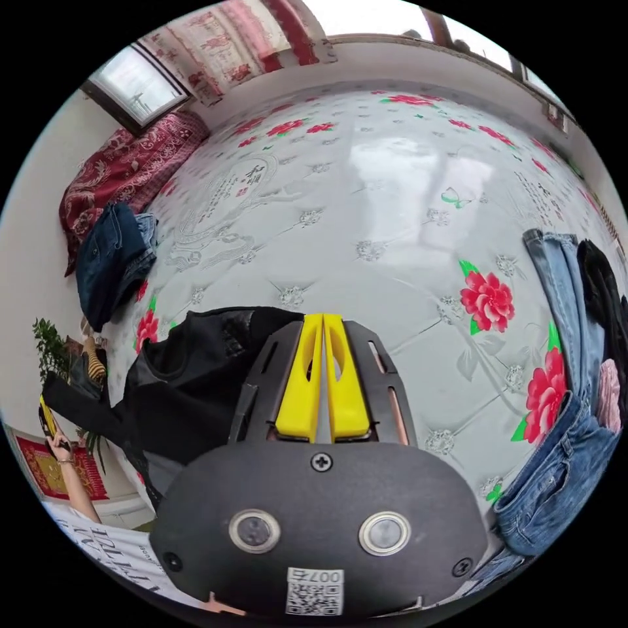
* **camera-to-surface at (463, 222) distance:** 18 centimetres
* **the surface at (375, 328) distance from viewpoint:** 19 centimetres
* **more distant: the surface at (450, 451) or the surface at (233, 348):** The surface at (233, 348)
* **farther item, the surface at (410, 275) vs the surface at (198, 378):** The surface at (198, 378)
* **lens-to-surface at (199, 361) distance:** 23 centimetres
